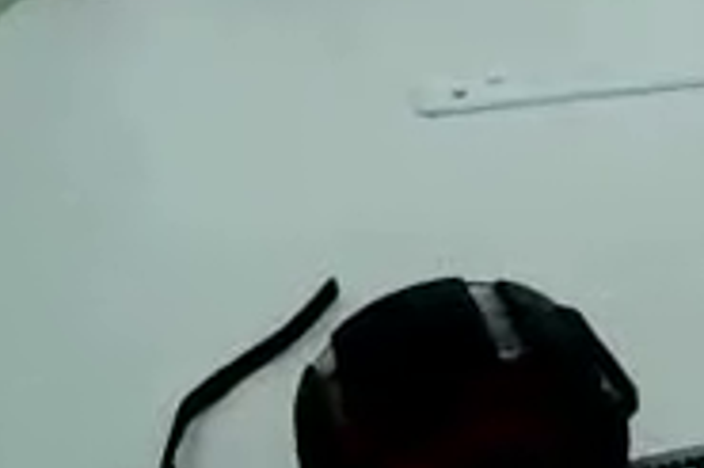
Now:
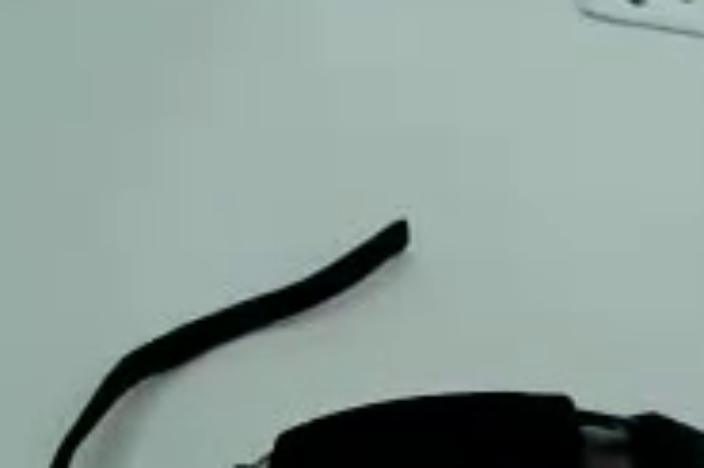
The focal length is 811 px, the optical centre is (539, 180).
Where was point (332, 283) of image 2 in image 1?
[294, 331]
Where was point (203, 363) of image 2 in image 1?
[230, 398]
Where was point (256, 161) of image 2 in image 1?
[220, 273]
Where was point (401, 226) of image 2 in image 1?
[332, 283]
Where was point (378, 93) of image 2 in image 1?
[289, 208]
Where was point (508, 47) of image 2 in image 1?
[373, 152]
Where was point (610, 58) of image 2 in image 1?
[451, 140]
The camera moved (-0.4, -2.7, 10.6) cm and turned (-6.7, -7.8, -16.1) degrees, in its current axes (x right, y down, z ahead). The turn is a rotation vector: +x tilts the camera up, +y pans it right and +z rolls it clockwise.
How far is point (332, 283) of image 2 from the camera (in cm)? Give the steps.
Same point in image 1: (294, 331)
Lens distortion: too large to triangulate
Estimated depth ≈ 20.9 cm
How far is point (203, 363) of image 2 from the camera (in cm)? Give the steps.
Same point in image 1: (230, 398)
Lens distortion: too large to triangulate
Estimated depth ≈ 18.3 cm
